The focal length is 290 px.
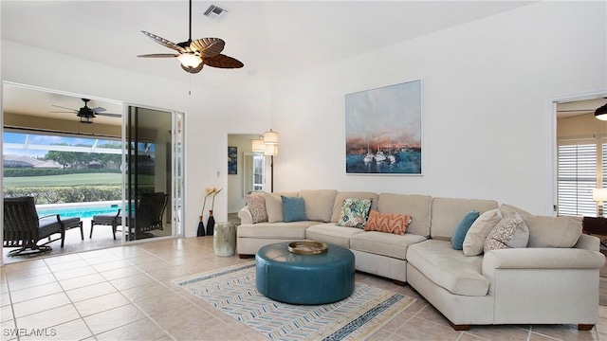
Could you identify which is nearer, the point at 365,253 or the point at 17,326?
the point at 17,326

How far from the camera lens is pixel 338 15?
3578 mm

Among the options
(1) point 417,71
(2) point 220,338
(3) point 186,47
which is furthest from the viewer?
(1) point 417,71

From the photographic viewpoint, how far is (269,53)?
4.66 m

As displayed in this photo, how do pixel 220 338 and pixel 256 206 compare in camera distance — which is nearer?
pixel 220 338

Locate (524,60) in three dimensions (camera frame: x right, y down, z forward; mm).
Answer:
(2554, -1274, 3322)

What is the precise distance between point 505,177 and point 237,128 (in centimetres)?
478

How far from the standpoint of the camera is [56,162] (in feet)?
27.3

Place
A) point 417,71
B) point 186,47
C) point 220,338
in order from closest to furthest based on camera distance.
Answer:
point 220,338
point 186,47
point 417,71

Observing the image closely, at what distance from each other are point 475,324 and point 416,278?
0.67 metres

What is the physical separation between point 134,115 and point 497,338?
231 inches

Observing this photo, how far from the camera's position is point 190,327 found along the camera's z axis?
2.31 metres

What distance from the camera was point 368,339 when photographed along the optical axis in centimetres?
214

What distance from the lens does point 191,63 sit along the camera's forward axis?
2.93 metres

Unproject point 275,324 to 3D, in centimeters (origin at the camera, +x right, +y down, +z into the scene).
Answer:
(-23, 126, 235)

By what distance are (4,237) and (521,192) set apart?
695 cm

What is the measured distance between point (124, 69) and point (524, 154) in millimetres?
6064

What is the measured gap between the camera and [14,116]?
23.5 ft

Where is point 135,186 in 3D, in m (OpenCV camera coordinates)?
(-3.02, 0.28, 5.17)

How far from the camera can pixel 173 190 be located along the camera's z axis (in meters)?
5.65

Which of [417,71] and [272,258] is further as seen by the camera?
[417,71]

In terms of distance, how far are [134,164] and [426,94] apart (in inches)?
196

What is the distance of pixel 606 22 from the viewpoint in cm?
290
